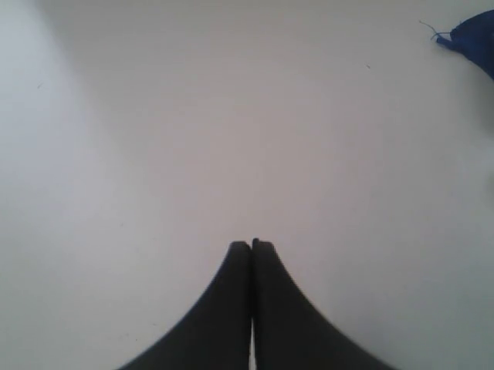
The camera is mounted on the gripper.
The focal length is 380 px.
(1) Determine, in the wrist camera frame, whether the TCP must shift up or down to point straight at the blue towel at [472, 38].
Solution: up
(2) What distance is the blue towel from the camera at? Measure in metres. Just the number.
Solution: 0.379
(3) Which way is the blue towel from the fingertips, left or right, and how far? Measure in metres. Just the number. Use signs: + is right.
Solution: 0.222
